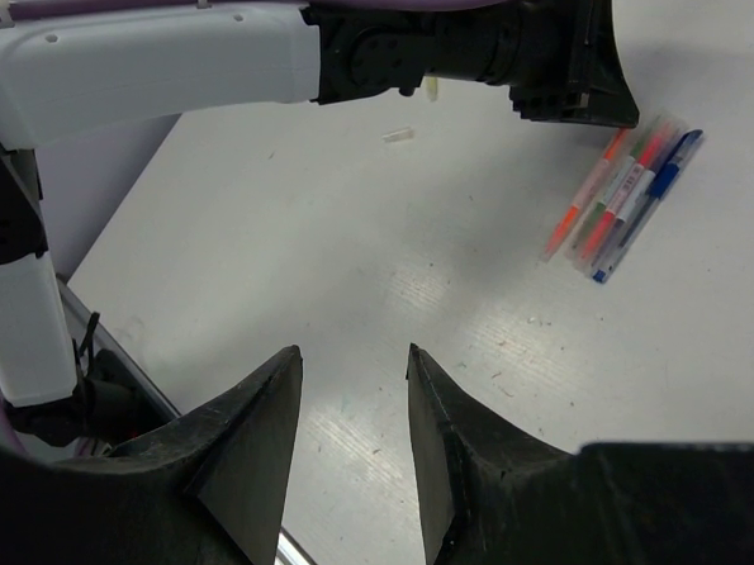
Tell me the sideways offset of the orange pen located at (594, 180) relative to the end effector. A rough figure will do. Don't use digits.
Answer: Right: twenty centimetres.
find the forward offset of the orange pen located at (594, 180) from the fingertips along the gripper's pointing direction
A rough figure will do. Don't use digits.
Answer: Twenty-eight centimetres.
